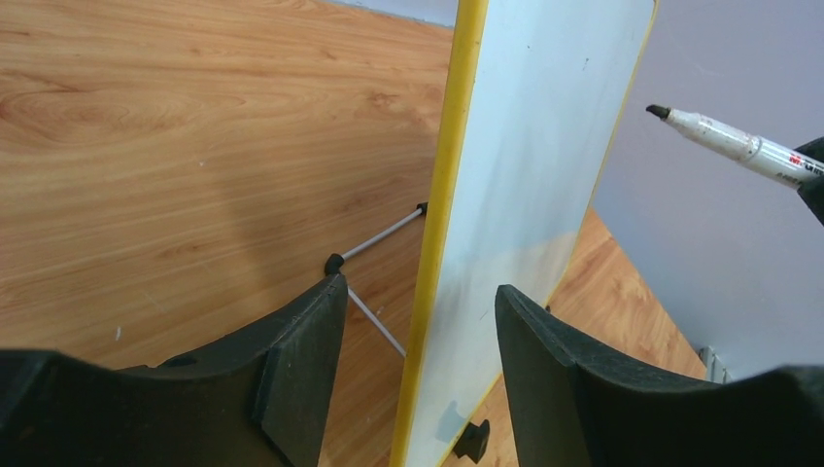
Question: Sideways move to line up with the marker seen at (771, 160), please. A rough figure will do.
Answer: 11 centimetres right, approximately.

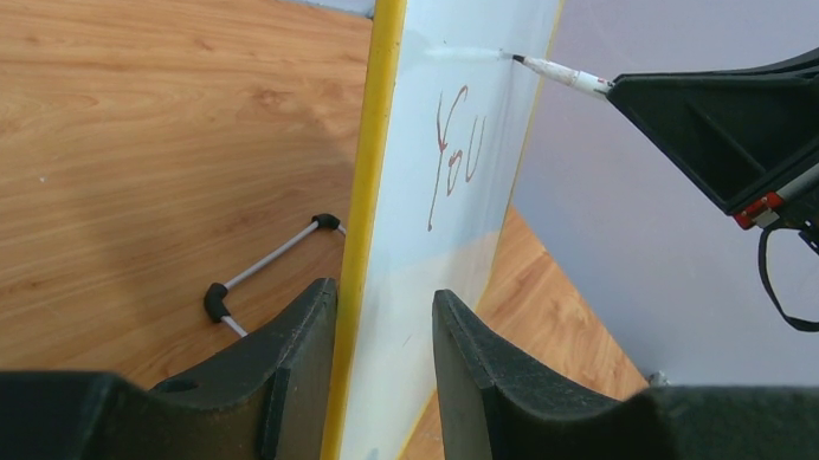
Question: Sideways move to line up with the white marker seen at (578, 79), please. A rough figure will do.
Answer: 10 centimetres right, approximately.

